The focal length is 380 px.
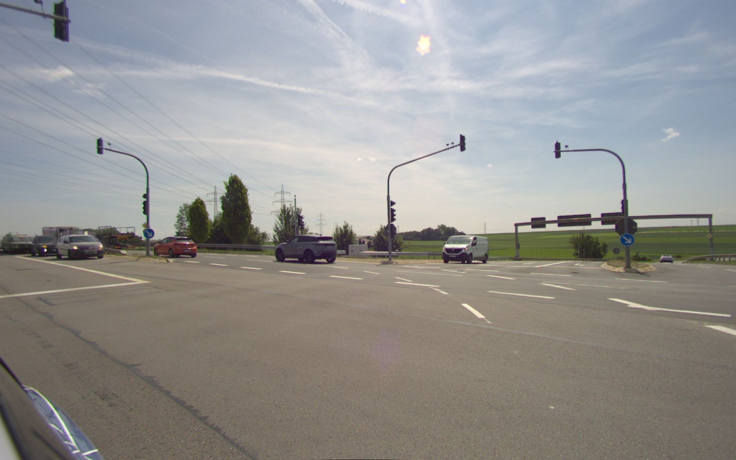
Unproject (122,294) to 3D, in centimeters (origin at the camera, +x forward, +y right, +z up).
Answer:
(991, -620, -167)

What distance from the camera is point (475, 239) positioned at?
86.9 ft

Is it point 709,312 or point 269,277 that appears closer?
point 709,312

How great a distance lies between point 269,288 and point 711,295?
11.8 m

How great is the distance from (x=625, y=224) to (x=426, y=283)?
190 feet

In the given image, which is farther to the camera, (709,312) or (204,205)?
(204,205)

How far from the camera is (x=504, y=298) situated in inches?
352

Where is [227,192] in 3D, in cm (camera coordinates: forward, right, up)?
(4716, -1667, 439)

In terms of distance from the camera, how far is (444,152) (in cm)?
2097

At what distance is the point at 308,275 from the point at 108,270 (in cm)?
942

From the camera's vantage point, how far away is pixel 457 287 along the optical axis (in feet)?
36.8

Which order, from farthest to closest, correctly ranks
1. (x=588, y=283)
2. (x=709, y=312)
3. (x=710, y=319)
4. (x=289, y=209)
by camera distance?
(x=289, y=209) → (x=588, y=283) → (x=709, y=312) → (x=710, y=319)

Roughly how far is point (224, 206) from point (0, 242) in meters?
20.8

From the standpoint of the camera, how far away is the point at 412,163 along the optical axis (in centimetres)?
2219

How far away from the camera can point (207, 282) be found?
12.4 m

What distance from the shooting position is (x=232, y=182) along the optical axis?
47.4 metres

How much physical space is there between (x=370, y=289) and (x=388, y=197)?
42.9ft

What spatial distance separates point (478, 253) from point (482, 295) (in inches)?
706

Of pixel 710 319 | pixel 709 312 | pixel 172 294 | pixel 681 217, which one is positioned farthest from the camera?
pixel 681 217

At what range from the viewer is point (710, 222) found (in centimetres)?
4987

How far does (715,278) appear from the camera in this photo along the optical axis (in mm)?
15070

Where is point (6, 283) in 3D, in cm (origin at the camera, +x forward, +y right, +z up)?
(1306, -1214, -182)

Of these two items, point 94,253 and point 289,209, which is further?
point 289,209
